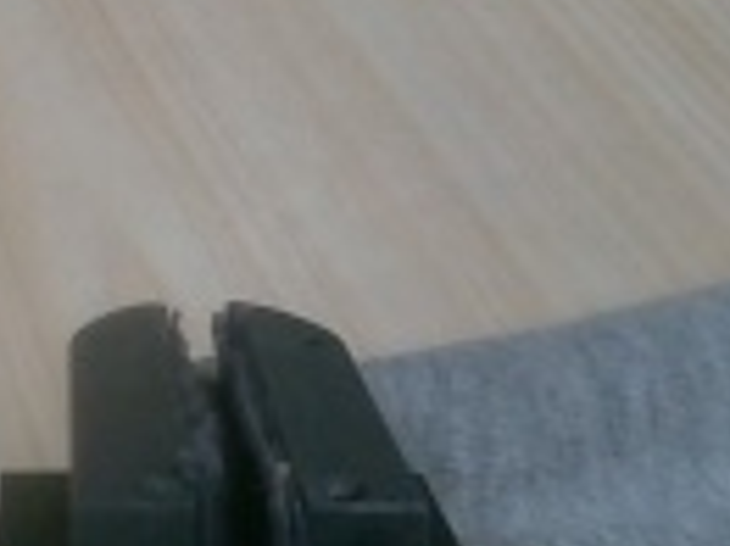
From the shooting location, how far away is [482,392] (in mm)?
128

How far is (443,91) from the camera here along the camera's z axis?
16.8 cm

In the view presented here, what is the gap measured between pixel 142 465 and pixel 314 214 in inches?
3.04

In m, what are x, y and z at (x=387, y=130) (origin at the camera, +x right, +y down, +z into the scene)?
(0.002, -0.018, 0.163)

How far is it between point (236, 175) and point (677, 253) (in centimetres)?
5.4

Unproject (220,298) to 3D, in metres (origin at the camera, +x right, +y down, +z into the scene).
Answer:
(-0.018, 0.003, 0.146)

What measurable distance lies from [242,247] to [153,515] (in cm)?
7.7

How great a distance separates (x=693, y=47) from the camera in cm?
17.7

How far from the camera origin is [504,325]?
14.9cm

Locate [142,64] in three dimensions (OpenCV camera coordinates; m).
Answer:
(-0.031, -0.029, 0.165)

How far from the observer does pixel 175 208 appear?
0.500 feet

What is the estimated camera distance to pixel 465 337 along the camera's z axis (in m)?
0.147

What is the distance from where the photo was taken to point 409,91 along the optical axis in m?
0.167

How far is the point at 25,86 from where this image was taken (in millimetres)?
161

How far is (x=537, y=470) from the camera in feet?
0.392
